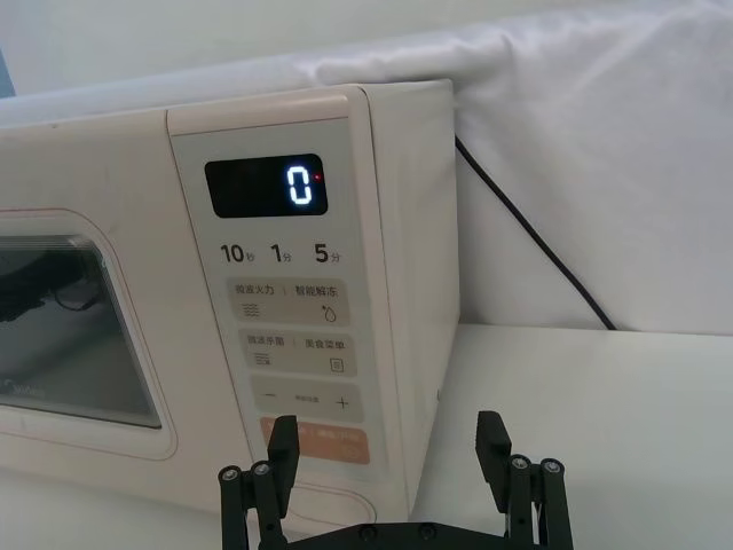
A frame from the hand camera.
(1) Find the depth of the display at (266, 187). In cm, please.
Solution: 18.2 cm.
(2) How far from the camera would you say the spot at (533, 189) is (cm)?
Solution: 43.3 cm.
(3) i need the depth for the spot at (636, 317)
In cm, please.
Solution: 45.3 cm.
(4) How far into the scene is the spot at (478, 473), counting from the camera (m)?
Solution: 0.311 m.
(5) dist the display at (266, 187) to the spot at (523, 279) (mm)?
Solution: 362 mm.
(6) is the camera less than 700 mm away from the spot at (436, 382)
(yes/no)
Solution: Yes.
